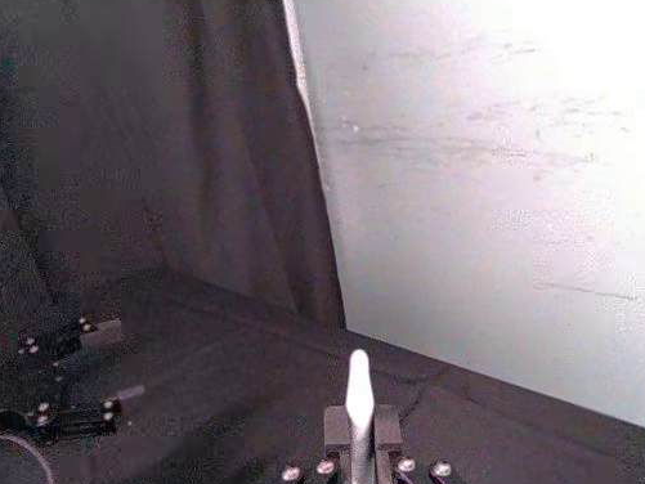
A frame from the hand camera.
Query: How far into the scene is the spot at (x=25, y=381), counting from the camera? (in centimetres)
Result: 38.2 centimetres.
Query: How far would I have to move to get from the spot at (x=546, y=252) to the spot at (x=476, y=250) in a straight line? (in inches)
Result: 4.3 inches.
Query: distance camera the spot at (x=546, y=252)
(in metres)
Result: 0.730 metres.
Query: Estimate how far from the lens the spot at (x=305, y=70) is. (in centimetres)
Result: 90.5 centimetres.
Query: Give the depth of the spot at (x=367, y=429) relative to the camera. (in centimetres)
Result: 15.0 centimetres.
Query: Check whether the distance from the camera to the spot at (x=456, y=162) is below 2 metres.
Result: Yep.
